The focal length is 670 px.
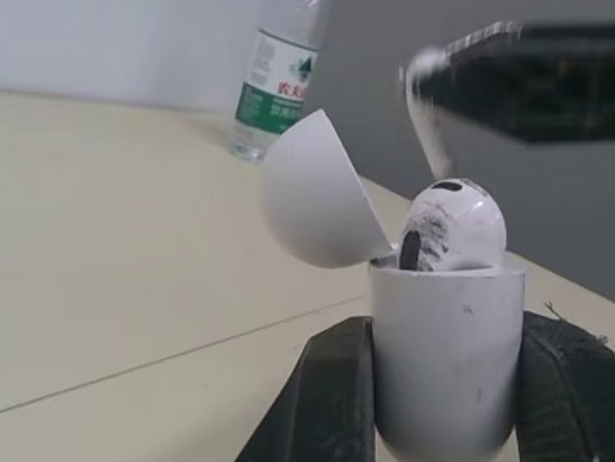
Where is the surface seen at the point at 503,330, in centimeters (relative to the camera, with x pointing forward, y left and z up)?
(8.1, -2.5, -1.2)

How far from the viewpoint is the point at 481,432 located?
8.2 cm

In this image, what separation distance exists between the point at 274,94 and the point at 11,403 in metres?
0.437

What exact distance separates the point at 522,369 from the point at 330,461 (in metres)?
0.033

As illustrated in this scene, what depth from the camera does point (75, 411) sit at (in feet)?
0.869

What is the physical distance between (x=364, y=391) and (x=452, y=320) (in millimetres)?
15

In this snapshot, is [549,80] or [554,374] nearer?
[554,374]

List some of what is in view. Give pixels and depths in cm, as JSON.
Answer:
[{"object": "earbud case", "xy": [439, 369], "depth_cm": 8.1}]

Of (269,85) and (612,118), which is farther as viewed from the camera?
(269,85)

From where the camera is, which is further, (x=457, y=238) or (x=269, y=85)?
(x=269, y=85)

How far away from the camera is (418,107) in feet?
0.495

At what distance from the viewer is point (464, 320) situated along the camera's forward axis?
3.14 inches

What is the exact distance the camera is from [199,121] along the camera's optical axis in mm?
760

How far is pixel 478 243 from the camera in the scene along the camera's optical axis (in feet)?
0.277

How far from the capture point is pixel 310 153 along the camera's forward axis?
0.316 feet

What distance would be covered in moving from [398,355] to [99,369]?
0.237m

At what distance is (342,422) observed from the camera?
68 mm

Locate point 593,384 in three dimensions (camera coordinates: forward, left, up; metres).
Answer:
(0.069, -0.031, -0.017)
